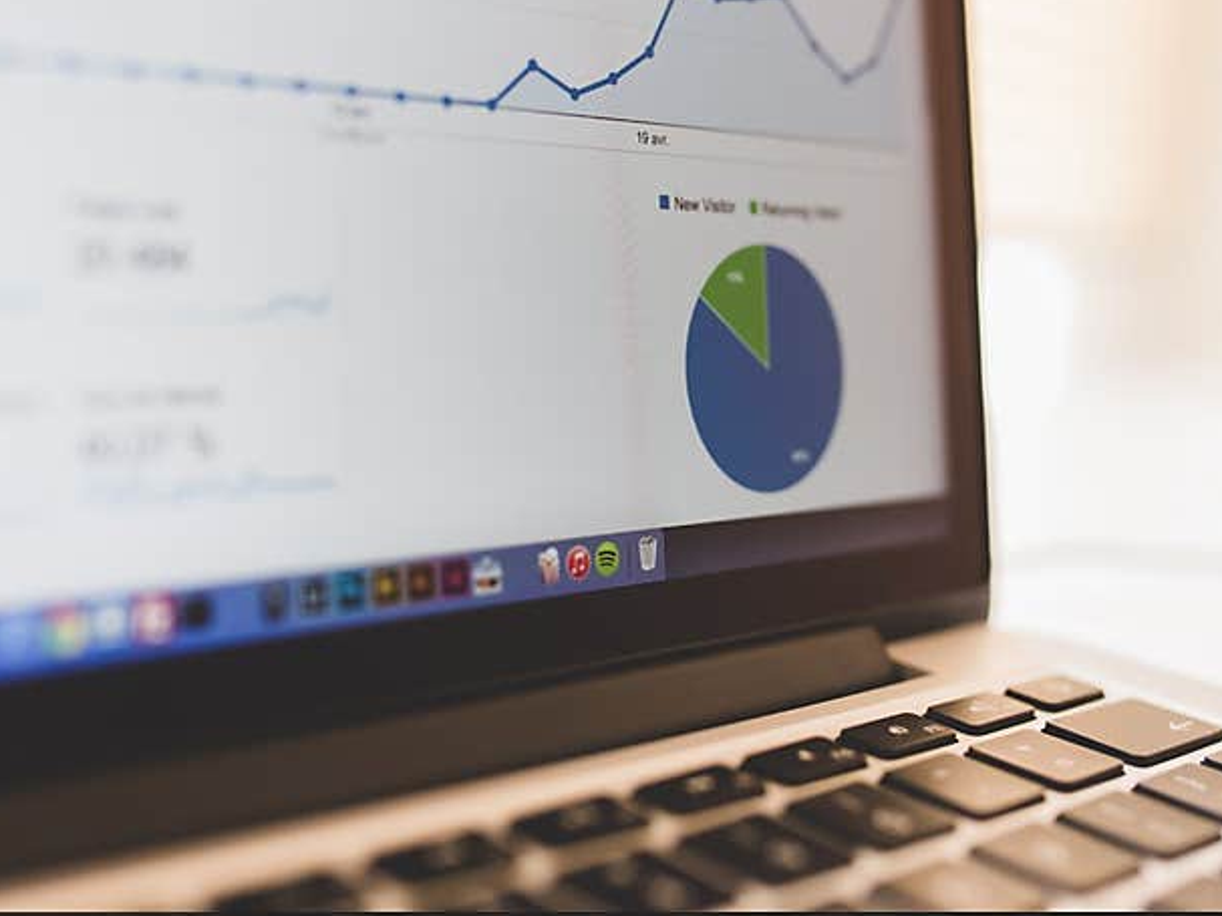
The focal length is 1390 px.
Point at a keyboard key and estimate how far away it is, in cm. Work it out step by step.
Location: (1136, 731)
Opposite edges: (1049, 723), (1220, 737)
Size in pixels = sqrt((1220 - 1049)^2 + (737 - 723)^2) = 172 px
True size: about 2.2 cm
Distance = focal length * true size / size in pixels = 1390 * 2.2 / 172 = 17.8 cm
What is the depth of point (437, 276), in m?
0.172
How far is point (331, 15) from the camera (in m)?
0.168
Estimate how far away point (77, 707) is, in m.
0.148
